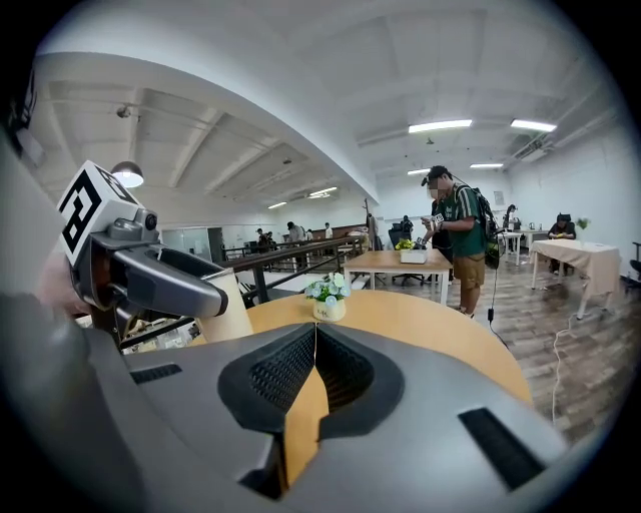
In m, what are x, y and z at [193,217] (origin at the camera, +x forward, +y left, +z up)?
(5.138, 5.129, 1.432)

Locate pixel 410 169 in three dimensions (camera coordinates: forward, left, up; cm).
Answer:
(455.1, -329.9, 297.4)

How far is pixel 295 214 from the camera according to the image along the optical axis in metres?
6.296

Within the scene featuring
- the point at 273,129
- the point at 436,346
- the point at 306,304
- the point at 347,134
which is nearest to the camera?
the point at 436,346

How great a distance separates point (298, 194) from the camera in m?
6.040

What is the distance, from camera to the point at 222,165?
3.891 metres

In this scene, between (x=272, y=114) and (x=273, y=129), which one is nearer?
(x=272, y=114)

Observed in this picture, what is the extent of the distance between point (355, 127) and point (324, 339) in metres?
4.156

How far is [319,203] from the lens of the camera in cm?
615.4

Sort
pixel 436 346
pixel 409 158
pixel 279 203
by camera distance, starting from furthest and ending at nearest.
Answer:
pixel 279 203
pixel 409 158
pixel 436 346

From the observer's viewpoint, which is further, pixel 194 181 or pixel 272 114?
pixel 194 181

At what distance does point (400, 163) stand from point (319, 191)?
3.115 meters

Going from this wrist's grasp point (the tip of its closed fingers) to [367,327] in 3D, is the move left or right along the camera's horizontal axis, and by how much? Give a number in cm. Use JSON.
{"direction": "right", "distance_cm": 17.3}

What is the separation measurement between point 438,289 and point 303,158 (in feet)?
14.989

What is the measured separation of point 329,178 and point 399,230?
3.871 m

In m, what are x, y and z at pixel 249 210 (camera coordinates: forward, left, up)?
(6.372, 3.081, 1.884)

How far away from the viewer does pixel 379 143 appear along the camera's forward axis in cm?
340.5

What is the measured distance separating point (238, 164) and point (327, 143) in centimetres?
343.7

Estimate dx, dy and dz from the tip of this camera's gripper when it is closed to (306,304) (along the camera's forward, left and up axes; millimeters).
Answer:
(606, 48, -197)

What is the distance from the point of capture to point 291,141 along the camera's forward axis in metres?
1.453

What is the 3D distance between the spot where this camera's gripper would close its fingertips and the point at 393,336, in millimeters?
425

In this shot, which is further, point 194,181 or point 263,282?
point 194,181

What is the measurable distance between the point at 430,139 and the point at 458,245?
277.5 centimetres

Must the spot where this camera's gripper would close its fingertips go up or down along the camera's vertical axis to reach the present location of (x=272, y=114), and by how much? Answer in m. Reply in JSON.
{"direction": "up", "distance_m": 1.253}

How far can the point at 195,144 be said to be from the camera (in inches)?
97.47

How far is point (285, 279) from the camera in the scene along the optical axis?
1.181m

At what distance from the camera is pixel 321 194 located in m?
5.857
